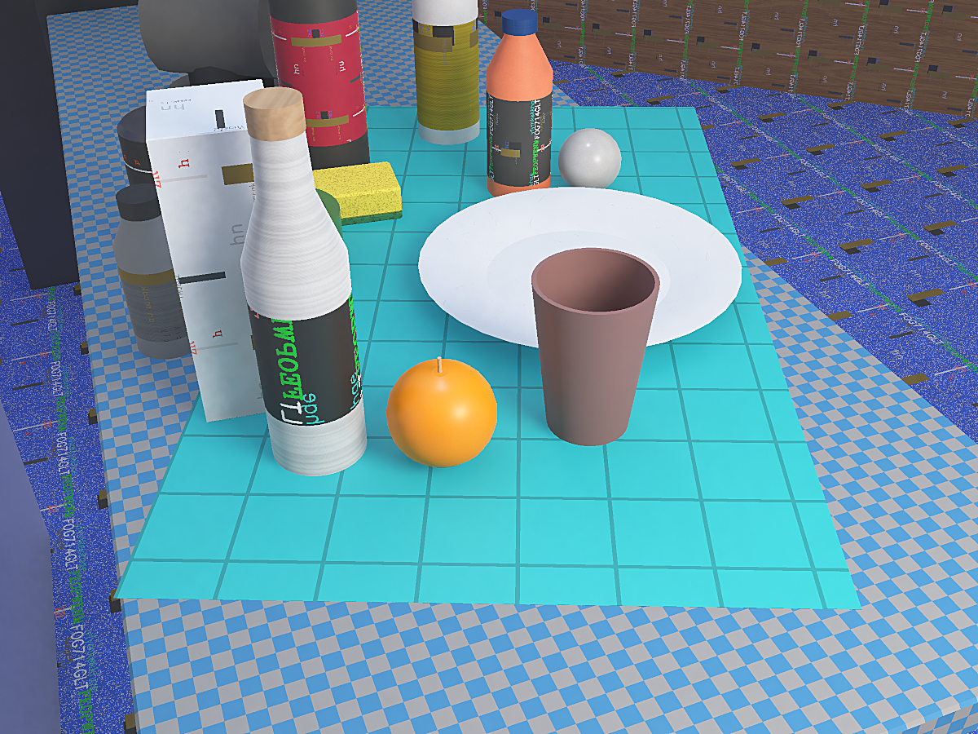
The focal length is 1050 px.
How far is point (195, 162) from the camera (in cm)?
58.6
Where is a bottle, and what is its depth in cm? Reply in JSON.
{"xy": [149, 275], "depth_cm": 70.7}
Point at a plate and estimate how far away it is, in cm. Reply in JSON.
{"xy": [546, 222], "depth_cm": 89.1}
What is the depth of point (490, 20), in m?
3.792
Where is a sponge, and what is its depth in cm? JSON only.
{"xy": [363, 192], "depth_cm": 89.3}
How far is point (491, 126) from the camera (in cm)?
91.1
